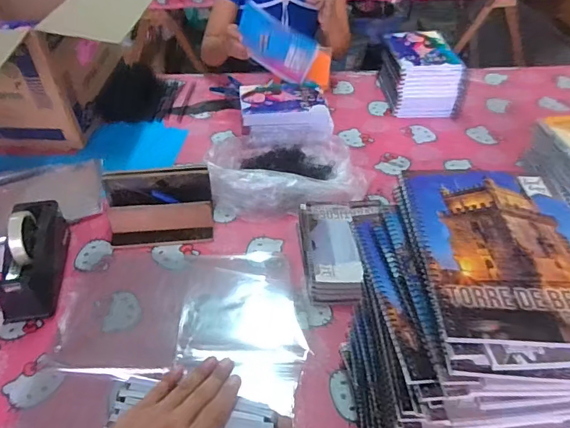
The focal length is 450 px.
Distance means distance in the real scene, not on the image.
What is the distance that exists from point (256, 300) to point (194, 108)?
0.665 m

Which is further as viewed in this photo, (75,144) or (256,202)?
(75,144)

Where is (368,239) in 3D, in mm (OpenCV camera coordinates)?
(86, 27, 471)

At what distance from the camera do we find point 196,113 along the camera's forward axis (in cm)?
121.7

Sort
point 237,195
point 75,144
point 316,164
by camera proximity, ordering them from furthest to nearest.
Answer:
point 75,144 > point 316,164 > point 237,195

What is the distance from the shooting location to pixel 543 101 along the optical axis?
1260 mm

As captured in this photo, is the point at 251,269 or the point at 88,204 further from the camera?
the point at 88,204

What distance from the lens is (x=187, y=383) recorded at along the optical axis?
43.3 cm

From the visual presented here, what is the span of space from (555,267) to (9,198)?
104.3cm

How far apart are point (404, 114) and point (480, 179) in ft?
2.554

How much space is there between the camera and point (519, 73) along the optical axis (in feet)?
4.488

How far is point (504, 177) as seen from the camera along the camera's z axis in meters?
0.464

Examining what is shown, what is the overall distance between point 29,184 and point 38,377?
530mm

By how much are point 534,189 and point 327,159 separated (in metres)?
0.575

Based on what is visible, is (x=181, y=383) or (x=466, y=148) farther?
(x=466, y=148)

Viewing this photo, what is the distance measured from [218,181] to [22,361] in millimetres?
458

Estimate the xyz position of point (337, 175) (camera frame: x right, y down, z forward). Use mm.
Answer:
(111, -83, 967)

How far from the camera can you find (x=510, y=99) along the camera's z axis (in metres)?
1.276

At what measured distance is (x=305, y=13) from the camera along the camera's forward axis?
141.7cm

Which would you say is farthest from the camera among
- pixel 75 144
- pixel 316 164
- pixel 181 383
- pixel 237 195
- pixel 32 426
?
pixel 75 144

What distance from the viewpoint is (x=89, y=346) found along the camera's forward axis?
2.249 feet

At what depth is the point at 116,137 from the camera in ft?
3.743

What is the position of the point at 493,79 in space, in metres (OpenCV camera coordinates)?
(0.606, -0.391, 1.340)
